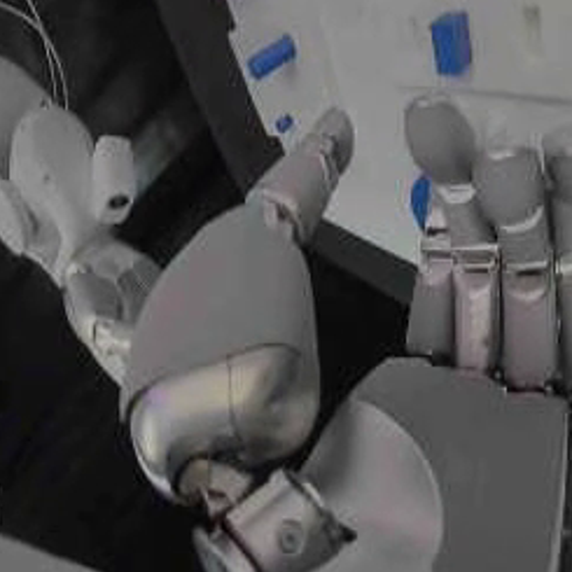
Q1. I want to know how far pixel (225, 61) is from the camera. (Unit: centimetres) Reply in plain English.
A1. The estimated depth of pixel (225, 61) from the camera is 37.5cm.

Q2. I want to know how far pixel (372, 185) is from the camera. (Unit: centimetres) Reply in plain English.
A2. The estimated depth of pixel (372, 185) from the camera is 26.4cm.

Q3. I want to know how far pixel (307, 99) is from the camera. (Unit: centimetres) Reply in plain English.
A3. The estimated depth of pixel (307, 99) from the camera is 24.3cm.

